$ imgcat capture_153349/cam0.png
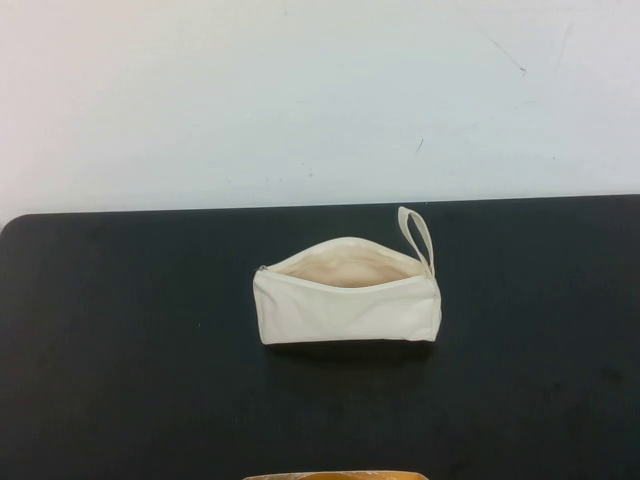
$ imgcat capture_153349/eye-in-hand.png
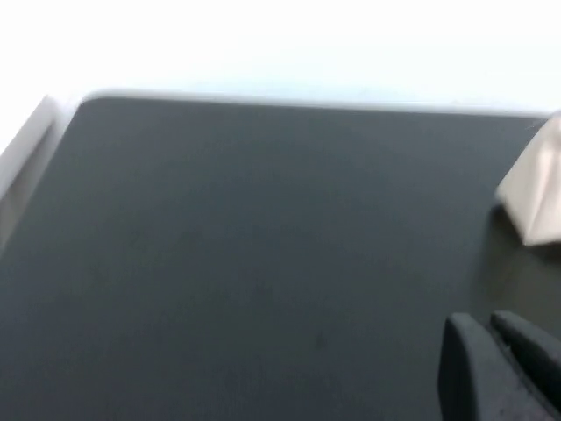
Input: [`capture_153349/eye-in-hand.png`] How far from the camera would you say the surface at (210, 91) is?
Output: I'd estimate 579 mm.
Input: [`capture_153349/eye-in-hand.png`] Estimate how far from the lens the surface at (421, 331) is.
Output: It's roughly 329 mm from the lens.
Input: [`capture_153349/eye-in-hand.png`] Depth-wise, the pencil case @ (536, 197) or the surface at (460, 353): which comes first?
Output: The surface at (460, 353) is closest.
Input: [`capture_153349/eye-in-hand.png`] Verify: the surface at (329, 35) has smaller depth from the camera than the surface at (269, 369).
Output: no
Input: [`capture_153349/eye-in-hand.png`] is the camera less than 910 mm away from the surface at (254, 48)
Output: yes
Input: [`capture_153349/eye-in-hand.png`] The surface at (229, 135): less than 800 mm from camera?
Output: yes
